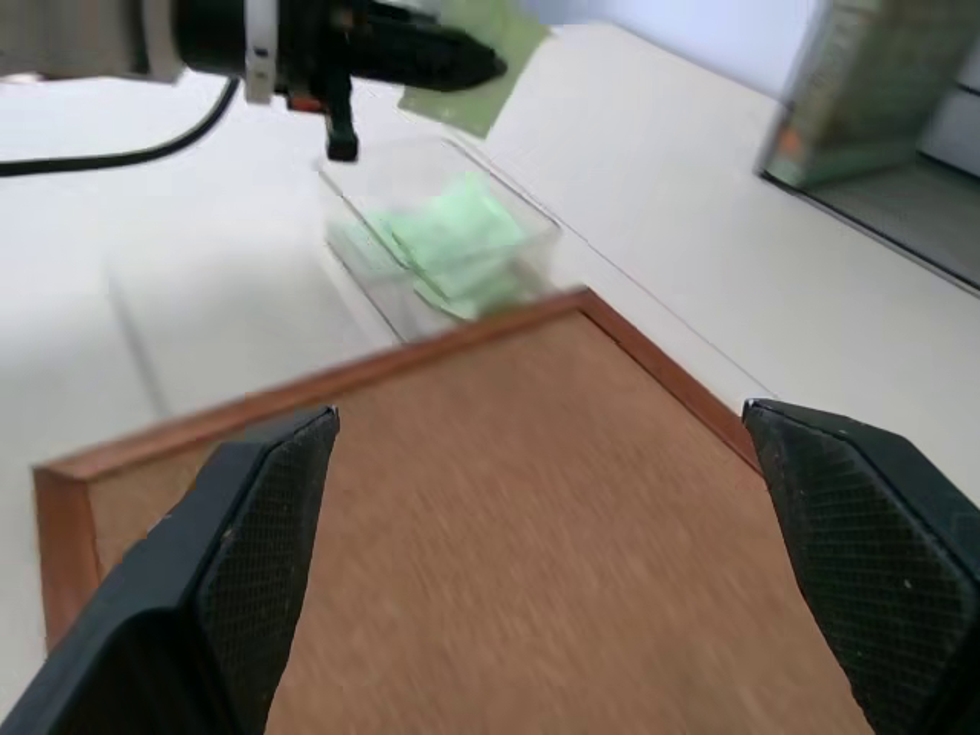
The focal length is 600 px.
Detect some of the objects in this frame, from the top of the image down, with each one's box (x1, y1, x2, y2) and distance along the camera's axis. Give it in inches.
- green paper: [329, 173, 527, 320], 13.9 in
- brown cork board: [46, 292, 868, 735], 9.5 in

